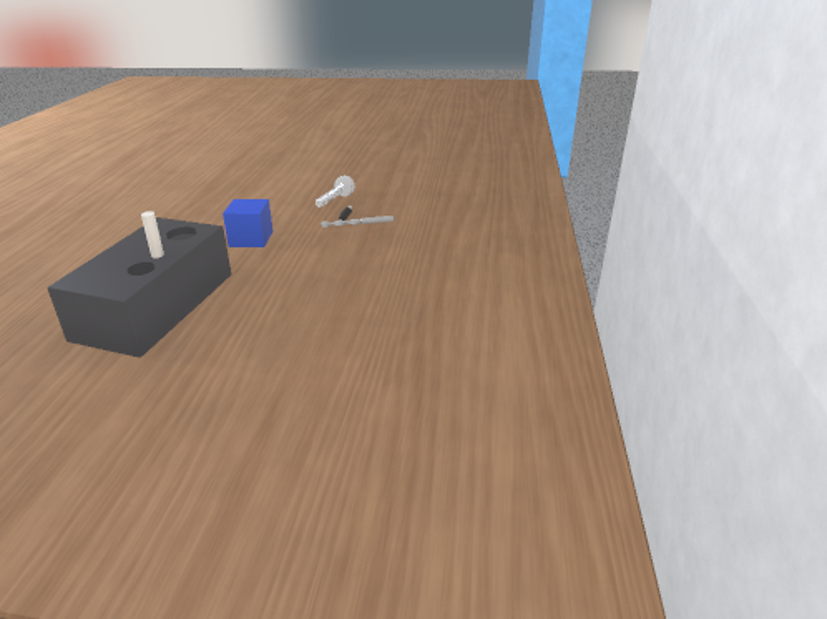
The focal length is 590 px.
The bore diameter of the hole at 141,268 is 1.0 inches.
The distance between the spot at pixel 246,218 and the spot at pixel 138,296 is 8.2 inches.
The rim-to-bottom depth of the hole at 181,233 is 0.3 inches.
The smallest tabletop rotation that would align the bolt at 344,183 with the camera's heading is 24°.
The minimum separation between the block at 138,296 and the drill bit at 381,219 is 5.9 inches.
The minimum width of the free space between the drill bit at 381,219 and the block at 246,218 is 2.5 inches.
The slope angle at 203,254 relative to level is 89°.
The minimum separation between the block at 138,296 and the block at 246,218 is 2.3 inches.
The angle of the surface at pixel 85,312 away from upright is 0°.
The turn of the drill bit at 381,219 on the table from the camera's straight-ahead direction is 78°.
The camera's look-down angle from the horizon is 33°.
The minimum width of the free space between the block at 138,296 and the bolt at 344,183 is 7.3 inches.
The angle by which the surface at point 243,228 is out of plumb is 0°.
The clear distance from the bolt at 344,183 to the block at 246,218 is 3.0 inches.
